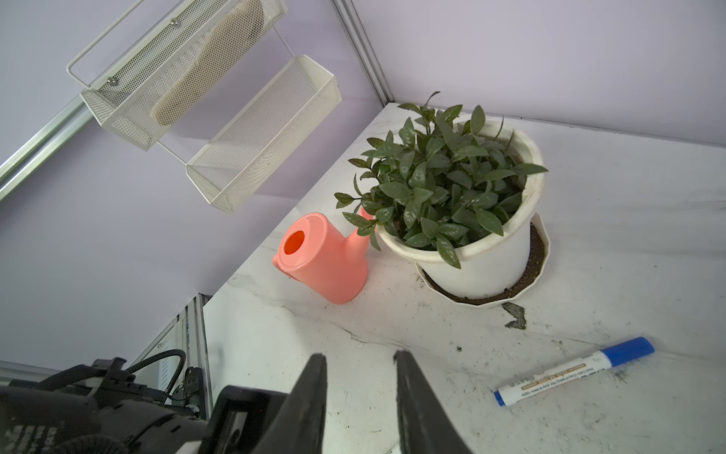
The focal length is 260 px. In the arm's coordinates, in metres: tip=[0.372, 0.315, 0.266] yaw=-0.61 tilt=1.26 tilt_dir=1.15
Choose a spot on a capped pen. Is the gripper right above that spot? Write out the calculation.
Capped pen: at (573, 371)
Spot straight below the gripper: (477, 430)
Offset right in the picture ~ 0.099 m
Offset up in the picture ~ 0.035 m
Picture right, in the arm's axes = (cos(yaw), sin(yaw)) = (cos(-0.61), sin(-0.61)) = (0.820, -0.573)
Picture up, in the arm's axes = (-sin(yaw), cos(yaw)) = (0.573, 0.820)
Move = offset right * picture right + offset up * picture up = 0.099 * (0.820, -0.573) + 0.035 * (0.573, 0.820) = (0.101, -0.028) m
New position = tip + move = (0.372, 0.315) + (0.101, -0.028) = (0.473, 0.287) m
Distance to move = sqrt(0.101**2 + (-0.028)**2) = 0.105 m
Lined up (within 0.02 m)? 0.105 >= 0.02, so no
